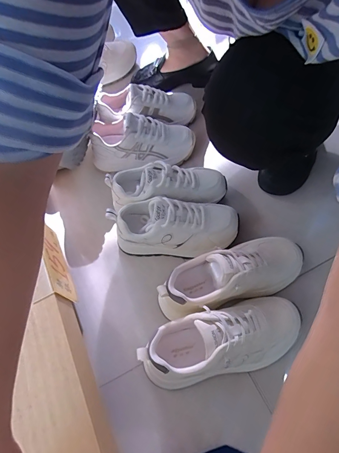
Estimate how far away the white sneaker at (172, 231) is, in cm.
55.5
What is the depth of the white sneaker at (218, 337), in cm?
44.8
